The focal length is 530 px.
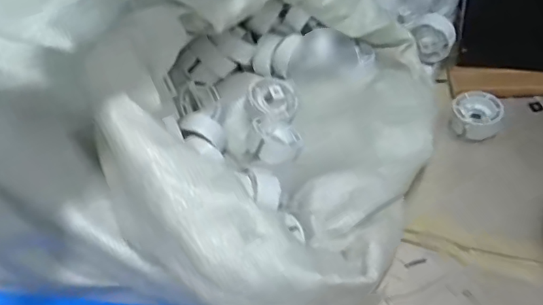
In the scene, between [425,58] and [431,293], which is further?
[425,58]

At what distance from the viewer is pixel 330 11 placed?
61.6 cm

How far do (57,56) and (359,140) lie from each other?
0.956ft

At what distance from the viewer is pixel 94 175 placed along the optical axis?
0.422 meters

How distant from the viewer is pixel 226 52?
61.9 centimetres

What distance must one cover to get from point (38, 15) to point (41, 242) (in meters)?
0.237

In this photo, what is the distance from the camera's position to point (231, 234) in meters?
0.361

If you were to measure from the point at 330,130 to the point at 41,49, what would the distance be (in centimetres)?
28.6

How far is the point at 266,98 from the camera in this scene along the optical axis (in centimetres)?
58.1

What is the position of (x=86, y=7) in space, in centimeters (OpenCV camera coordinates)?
(-17.4, -13.7, 53.8)

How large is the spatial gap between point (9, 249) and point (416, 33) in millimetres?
488

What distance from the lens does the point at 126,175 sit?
375 mm

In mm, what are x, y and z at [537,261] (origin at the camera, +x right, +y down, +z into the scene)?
(237, 97, 449)

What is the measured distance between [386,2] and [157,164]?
0.472 meters

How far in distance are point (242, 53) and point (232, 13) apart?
0.298 feet

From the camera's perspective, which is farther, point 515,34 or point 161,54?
point 515,34

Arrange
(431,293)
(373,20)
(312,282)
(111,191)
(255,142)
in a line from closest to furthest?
(312,282), (111,191), (431,293), (255,142), (373,20)

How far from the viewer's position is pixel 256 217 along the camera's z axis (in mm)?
363

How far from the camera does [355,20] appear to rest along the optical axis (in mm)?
622

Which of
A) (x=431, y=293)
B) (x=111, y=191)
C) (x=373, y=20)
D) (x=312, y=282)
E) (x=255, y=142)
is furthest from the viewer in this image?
(x=373, y=20)

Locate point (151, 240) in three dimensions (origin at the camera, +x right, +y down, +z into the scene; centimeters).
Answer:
(-8.3, 6.1, 37.8)

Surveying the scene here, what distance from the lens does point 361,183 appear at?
0.462 metres

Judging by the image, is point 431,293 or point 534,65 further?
point 534,65
